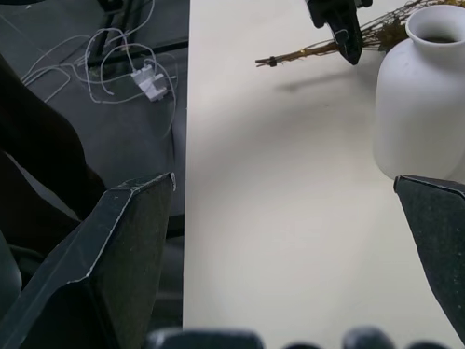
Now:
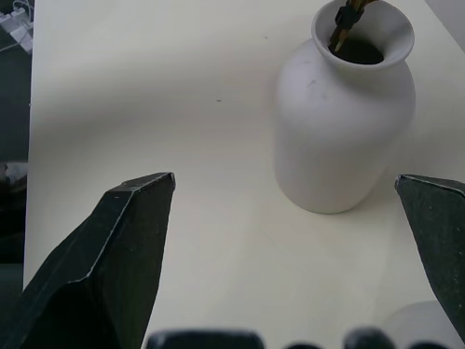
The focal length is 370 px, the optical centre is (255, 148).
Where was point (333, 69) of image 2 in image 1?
[421, 53]
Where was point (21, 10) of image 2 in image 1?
[149, 66]
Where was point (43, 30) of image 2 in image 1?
[193, 59]
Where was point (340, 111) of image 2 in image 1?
[428, 83]
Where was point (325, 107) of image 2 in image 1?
[416, 81]
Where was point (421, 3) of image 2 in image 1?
out of view
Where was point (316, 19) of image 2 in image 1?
[408, 19]
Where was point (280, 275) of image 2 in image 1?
[378, 231]
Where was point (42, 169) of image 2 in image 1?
[194, 150]
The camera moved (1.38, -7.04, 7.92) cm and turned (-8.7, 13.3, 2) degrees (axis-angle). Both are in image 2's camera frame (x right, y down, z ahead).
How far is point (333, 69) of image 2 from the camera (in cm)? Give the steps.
Match in image 1: (421, 53)
Lens distortion: small
Without the rotation = (421, 53) rotated by (8.7, -13.3, -2) degrees = (327, -5)
Shift in y = -5 - 69 = -74 px
Pixels from centre = -5 - 148 = -153 px
Depth = (focal length * move down - pixels from centre * move ahead) / shift = (370 * (-7.04) - (-153) * 7.92) / (-74) = (-2604.8 - (-1211.76)) / (-74) = -1393.04 / (-74) = 18.8 cm
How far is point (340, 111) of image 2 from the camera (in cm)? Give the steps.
Match in image 1: (428, 83)
Lens distortion: small
Without the rotation = (428, 83) rotated by (8.7, -13.3, -2) degrees = (333, 26)
Shift in y = 26 - 111 = -85 px
Pixels from centre = 26 - 148 = -122 px
Depth = (focal length * move down - pixels from centre * move ahead) / shift = (370 * (-7.04) - (-122) * 7.92) / (-85) = (-2604.8 - (-966.24)) / (-85) = -1638.56 / (-85) = 19.3 cm
